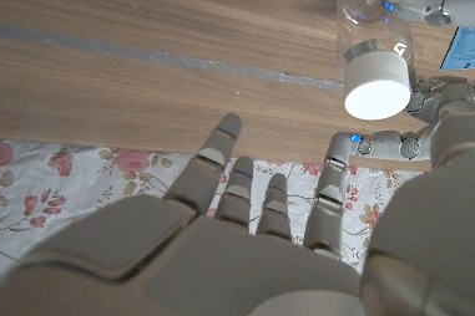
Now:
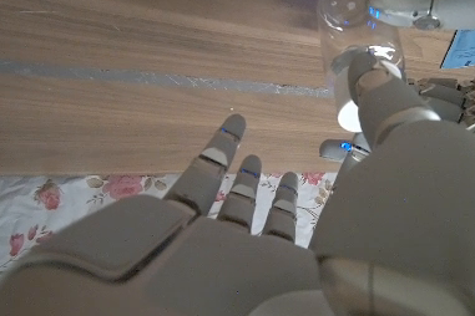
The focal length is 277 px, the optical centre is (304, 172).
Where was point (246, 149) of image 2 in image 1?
[249, 135]
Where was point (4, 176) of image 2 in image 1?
[22, 140]
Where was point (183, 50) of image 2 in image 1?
[195, 32]
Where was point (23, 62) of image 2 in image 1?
[47, 33]
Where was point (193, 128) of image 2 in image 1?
[201, 109]
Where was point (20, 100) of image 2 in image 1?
[42, 68]
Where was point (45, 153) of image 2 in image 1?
[61, 122]
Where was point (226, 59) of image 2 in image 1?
[234, 43]
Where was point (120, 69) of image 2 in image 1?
[135, 45]
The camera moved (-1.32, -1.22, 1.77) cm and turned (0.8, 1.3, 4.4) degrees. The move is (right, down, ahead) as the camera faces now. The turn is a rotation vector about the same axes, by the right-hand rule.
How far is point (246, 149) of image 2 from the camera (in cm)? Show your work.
Same point in image 1: (249, 135)
Lens distortion: small
Without the rotation = (249, 135) rotated by (-0.8, -1.3, -4.4) degrees = (240, 143)
Parallax in x = 240 - 246 = -6 px, too small to triangulate
Depth ~ 49.4 cm
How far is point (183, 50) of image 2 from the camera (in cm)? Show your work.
Same point in image 1: (195, 32)
Lens distortion: small, but non-square pixels can throw off triangulation
Depth ~ 28.5 cm
